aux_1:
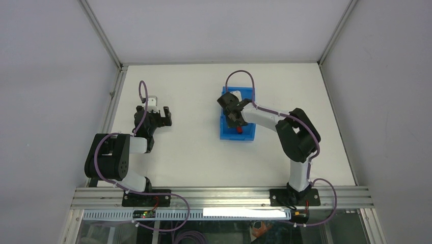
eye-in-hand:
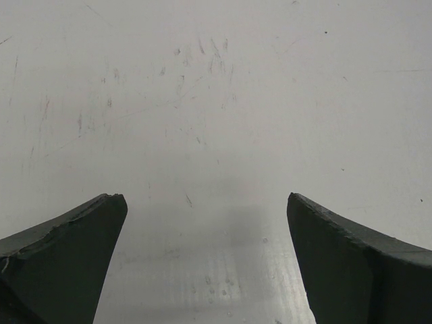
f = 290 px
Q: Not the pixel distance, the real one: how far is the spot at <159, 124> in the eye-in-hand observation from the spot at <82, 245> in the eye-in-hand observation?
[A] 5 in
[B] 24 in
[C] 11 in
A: [A]
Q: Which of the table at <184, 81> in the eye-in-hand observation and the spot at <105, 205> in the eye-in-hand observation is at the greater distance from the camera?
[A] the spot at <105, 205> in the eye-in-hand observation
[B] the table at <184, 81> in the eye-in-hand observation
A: [B]
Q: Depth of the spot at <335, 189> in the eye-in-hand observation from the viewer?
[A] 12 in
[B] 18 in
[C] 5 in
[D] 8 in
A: [D]
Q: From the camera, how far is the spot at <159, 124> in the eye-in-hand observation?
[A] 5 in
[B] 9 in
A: [B]
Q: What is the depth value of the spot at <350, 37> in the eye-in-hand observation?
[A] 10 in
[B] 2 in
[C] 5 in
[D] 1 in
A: [A]
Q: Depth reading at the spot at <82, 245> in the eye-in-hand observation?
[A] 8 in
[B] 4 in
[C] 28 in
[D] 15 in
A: [B]
